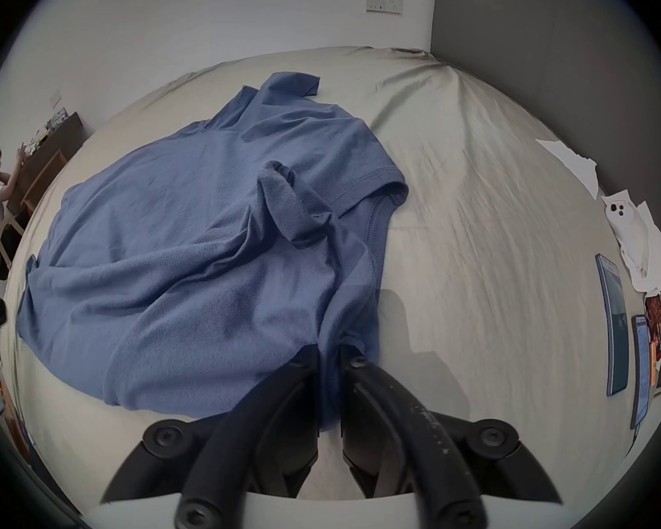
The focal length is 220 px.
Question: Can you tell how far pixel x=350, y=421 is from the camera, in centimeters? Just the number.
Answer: 7.8

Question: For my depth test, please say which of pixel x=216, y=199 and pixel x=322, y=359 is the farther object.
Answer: pixel x=216, y=199

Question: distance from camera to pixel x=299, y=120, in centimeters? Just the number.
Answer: 19.8

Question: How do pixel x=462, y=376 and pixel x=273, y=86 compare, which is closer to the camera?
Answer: pixel x=462, y=376

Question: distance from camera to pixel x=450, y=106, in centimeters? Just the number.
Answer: 26.8

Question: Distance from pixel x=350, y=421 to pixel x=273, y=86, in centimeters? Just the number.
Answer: 36.8

